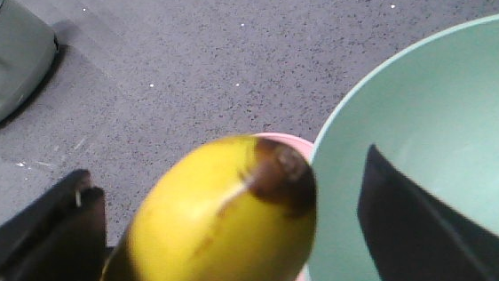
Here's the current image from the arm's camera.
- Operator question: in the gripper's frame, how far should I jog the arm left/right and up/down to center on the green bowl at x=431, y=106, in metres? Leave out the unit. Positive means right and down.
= 0.12, 0.04
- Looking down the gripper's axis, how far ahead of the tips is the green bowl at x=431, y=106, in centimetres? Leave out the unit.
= 15
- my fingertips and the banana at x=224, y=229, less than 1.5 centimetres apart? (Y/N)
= N
